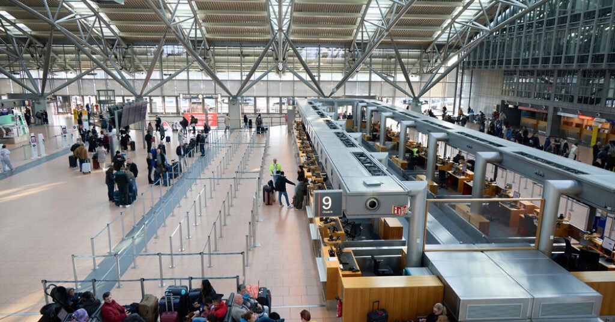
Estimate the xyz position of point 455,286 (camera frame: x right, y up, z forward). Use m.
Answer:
(2.53, -2.14, 6.81)

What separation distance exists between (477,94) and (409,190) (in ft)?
124

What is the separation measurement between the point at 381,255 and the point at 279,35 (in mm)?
22587

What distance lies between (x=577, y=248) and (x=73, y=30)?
38047mm

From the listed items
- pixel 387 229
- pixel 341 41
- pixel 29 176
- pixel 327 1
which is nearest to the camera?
pixel 387 229

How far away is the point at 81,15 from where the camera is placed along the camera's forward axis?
28172mm

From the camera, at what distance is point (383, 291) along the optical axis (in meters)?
6.97

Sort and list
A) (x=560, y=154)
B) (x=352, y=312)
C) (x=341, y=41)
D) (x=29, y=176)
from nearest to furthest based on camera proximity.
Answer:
(x=352, y=312)
(x=29, y=176)
(x=560, y=154)
(x=341, y=41)

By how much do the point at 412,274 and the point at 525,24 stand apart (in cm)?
3072

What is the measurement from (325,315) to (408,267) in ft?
6.29

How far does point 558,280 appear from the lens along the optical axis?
7.06 m

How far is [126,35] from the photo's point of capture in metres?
35.0

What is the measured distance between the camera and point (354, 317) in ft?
23.1

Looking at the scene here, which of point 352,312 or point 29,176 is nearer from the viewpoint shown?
point 352,312

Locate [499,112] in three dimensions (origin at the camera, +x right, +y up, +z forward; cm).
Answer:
(1782, 447, 3688)

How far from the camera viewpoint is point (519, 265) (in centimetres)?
759

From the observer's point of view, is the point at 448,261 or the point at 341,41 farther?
the point at 341,41

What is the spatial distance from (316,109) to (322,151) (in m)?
13.1

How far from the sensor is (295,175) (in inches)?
750

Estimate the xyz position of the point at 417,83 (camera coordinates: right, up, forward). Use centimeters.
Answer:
(1183, 829, 4278)

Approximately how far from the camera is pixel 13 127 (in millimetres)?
26516

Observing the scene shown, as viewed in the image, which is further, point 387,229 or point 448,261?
point 387,229

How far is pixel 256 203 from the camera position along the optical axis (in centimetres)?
1320
